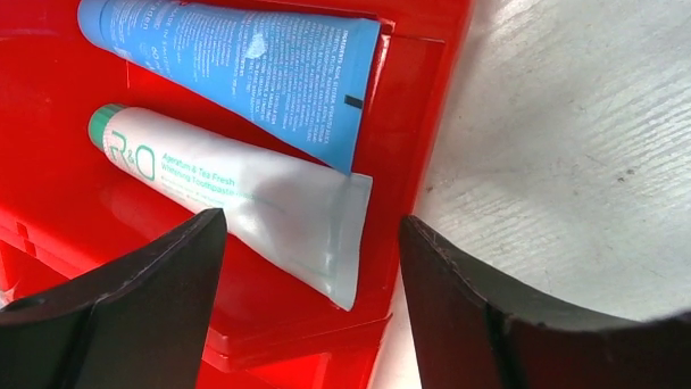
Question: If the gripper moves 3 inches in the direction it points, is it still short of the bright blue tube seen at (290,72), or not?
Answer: no

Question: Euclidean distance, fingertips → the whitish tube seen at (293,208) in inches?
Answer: 0.3

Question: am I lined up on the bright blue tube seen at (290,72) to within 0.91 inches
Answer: no

